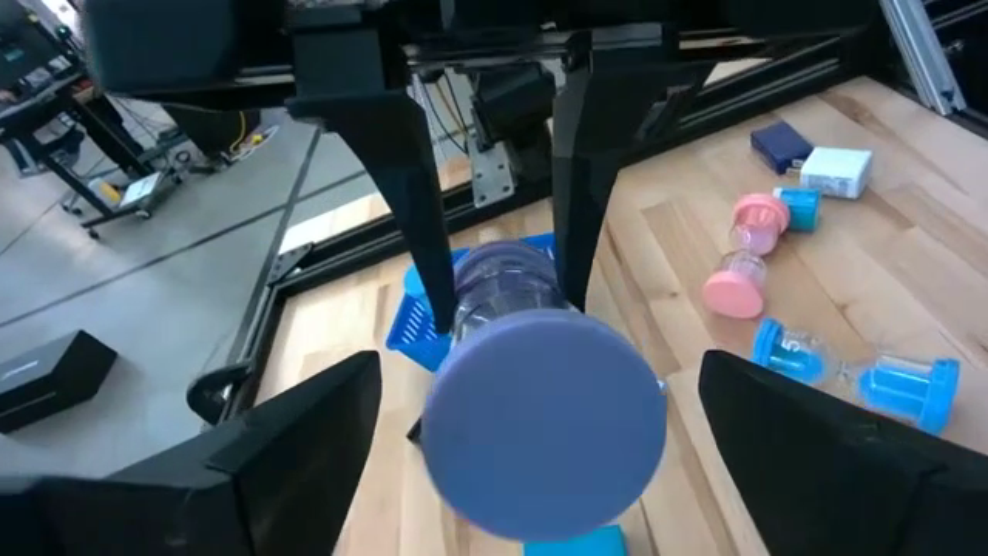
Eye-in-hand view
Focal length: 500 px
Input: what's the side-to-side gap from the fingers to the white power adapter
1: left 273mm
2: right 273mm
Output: 2
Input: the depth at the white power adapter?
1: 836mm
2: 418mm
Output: 2
